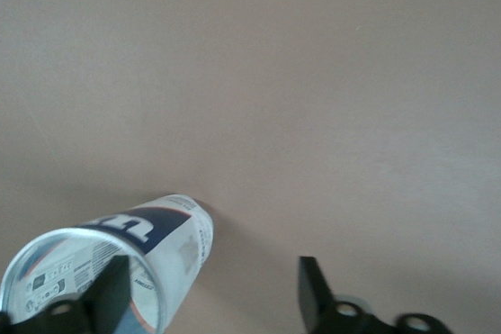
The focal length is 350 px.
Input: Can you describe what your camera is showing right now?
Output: A white and blue cylindrical container with printed text is on a plain brownish-beige surface, with two black gripper fingers at the bottom of the view.
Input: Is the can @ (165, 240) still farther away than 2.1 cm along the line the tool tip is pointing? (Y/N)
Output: Y.
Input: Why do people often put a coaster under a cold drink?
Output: It keeps water that forms on the outside of the glass from marking the table.
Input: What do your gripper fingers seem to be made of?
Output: Black plastic or rubber
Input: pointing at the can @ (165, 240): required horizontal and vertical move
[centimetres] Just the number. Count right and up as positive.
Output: (-3.2, 0.4)
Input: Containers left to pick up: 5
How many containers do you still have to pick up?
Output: 5 containers
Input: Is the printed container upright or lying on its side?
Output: Lying on its side
